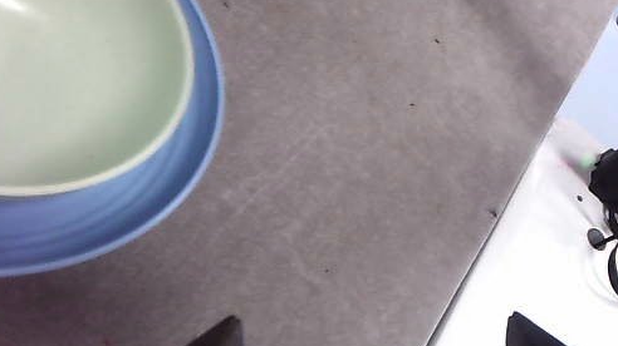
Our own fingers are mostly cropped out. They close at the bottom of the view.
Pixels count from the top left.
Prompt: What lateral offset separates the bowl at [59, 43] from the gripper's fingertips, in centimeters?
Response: left: 15.4cm

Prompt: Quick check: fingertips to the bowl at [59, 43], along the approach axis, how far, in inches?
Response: 7.1in

